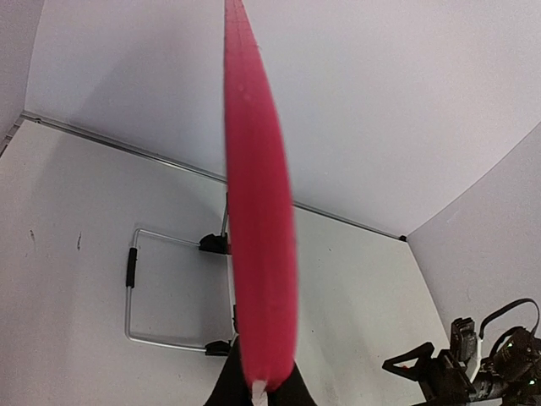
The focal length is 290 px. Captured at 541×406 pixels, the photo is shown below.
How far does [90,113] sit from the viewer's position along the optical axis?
1.376ft

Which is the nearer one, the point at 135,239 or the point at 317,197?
the point at 135,239

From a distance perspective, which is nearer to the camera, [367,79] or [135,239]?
[135,239]

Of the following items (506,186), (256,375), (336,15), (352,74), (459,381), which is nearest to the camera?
(256,375)

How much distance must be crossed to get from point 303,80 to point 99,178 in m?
0.363

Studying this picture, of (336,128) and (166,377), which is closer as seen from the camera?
(166,377)

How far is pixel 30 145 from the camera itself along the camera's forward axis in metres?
0.337

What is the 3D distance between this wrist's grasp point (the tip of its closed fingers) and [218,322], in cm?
29.4

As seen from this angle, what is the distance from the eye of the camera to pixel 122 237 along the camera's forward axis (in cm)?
35.4

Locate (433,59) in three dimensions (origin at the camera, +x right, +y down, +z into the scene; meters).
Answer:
(0.325, -0.264, 0.441)

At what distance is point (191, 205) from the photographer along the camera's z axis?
0.468m

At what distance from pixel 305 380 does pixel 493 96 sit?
73.9 centimetres

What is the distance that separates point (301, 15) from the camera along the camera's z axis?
365 millimetres

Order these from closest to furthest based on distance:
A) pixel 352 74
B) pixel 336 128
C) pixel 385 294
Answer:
pixel 352 74
pixel 336 128
pixel 385 294

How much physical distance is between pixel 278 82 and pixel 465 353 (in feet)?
1.577

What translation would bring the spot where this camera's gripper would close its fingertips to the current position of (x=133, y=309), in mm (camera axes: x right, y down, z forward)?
(-155, 81, 209)

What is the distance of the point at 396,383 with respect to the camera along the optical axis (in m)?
0.456

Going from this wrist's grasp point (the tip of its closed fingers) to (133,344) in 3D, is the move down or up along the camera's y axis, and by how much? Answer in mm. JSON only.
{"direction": "down", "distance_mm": 114}

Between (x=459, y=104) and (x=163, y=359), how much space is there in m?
0.737

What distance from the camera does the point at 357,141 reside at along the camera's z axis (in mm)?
575

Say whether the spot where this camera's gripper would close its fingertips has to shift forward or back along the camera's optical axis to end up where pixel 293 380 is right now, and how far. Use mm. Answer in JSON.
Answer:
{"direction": "back", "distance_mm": 28}

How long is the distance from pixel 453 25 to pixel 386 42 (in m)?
0.154

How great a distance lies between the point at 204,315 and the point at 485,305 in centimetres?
82.8

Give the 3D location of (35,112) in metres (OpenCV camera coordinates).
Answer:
(-0.405, -0.151, 0.384)

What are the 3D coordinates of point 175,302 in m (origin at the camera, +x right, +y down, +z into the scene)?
(-0.113, 0.134, 0.341)

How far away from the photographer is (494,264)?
0.670m

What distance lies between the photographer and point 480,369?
277 mm
